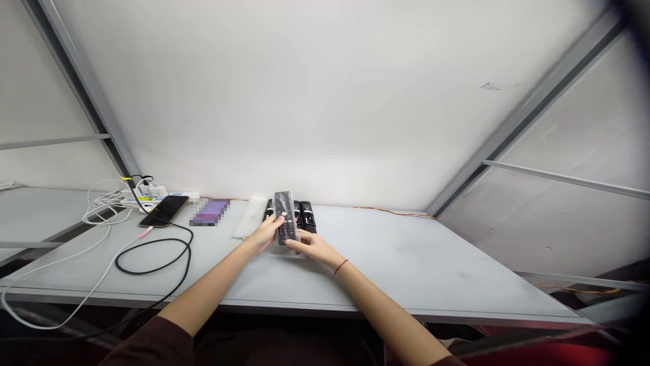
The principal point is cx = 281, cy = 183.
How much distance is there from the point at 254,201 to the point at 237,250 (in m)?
0.293

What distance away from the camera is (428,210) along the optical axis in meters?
0.640

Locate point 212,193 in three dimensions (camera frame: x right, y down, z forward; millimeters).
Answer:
(-271, 51, 636)

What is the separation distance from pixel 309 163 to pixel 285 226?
1.087 ft

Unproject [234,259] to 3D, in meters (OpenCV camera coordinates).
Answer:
(-0.087, 0.192, 0.306)

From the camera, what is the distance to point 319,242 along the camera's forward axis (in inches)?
13.91

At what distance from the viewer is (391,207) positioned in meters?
0.645

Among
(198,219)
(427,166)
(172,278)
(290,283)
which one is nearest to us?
(172,278)

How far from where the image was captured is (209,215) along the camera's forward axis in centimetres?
50.7

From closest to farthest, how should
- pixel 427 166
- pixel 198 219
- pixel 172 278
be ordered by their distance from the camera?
pixel 172 278
pixel 198 219
pixel 427 166

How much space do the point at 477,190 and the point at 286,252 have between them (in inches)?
29.69

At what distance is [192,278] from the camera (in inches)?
12.65

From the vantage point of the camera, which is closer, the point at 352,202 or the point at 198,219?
the point at 198,219

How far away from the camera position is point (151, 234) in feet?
1.430

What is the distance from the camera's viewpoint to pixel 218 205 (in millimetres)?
561

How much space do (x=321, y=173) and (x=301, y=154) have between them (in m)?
0.122

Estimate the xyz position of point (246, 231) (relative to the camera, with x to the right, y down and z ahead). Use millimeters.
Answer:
(-98, 183, 467)

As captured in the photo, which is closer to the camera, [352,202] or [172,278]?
[172,278]

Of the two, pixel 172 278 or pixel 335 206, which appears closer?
pixel 172 278

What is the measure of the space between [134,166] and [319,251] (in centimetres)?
67.0

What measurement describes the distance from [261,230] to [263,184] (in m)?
0.283

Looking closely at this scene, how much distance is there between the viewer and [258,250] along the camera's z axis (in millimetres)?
333

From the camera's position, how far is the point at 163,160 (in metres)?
0.564
